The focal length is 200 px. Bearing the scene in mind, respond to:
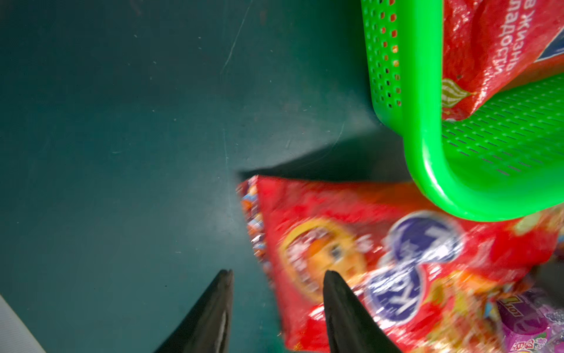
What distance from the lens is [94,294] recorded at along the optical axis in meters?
0.203

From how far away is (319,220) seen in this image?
0.176 meters

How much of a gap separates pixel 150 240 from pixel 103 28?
164mm

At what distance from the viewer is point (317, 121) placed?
17.5 cm

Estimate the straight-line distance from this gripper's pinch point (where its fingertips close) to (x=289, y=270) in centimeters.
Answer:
9.6

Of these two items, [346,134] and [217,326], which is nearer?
[217,326]

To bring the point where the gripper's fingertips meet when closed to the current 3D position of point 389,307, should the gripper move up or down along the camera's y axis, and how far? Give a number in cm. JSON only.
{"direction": "down", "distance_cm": 7.0}

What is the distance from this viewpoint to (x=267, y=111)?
0.547 ft

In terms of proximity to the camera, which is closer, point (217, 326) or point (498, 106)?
point (217, 326)

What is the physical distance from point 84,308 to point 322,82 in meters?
0.318

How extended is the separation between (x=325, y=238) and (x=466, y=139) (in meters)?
0.127

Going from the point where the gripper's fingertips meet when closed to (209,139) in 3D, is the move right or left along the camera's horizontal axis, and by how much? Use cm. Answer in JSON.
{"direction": "left", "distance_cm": 5.9}

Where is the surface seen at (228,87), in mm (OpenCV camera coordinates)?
(-40, -63, 156)

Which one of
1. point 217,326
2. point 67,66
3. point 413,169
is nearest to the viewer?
point 217,326

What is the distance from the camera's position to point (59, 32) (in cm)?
13.1

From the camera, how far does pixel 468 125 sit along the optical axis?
0.498 ft

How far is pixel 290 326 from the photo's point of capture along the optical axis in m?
0.199

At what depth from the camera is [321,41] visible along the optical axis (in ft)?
0.507

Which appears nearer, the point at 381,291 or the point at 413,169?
the point at 413,169

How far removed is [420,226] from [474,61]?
0.119 m

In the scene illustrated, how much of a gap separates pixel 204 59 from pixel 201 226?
0.456 ft

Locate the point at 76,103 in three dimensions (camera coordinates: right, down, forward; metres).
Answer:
(-0.150, -0.047, 0.145)

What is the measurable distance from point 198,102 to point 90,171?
0.105 metres

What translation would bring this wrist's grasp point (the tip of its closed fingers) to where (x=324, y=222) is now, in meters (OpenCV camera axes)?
(0.040, -0.008, 0.081)

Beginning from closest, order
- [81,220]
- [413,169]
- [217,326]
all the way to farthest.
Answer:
1. [217,326]
2. [413,169]
3. [81,220]

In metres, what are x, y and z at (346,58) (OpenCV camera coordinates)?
(0.055, -0.087, 0.161)

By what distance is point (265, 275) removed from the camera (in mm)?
227
